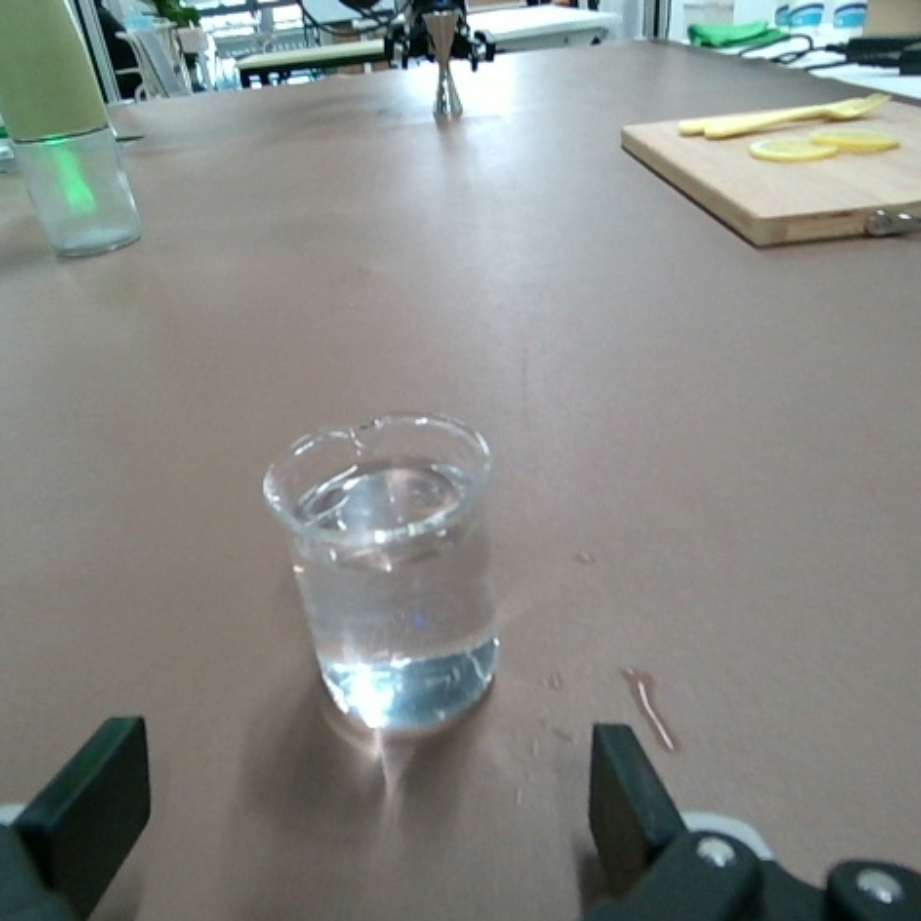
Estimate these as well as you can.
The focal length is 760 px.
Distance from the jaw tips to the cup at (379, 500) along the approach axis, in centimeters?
1.8 centimeters.
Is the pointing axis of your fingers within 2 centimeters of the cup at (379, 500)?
No.
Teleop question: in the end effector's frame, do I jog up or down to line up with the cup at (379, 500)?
Up.
